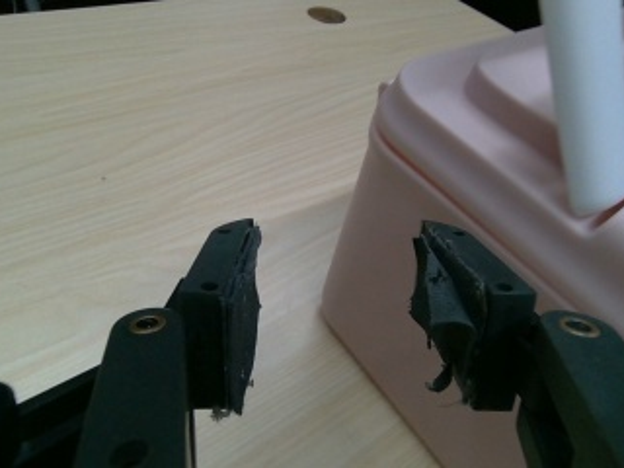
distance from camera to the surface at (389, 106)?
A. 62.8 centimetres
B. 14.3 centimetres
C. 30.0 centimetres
B
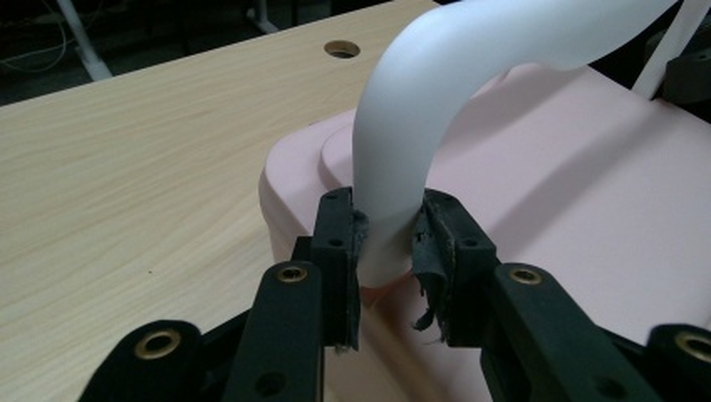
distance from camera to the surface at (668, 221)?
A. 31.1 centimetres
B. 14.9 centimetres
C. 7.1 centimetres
B
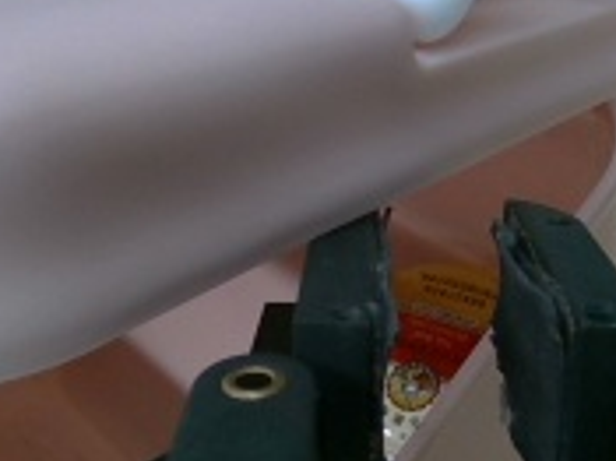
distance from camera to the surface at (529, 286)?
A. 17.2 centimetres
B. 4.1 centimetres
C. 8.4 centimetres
C
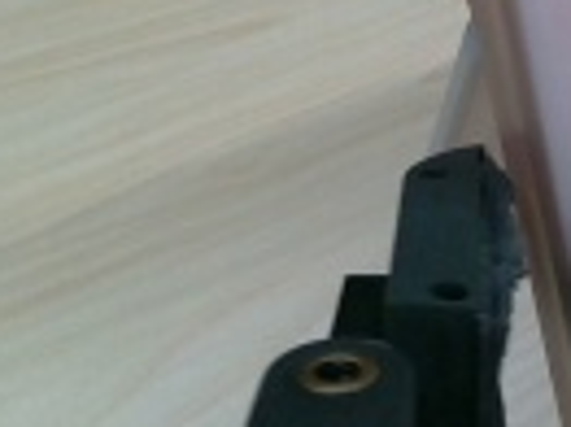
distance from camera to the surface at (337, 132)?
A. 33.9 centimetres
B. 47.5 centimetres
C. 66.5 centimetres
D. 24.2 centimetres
A
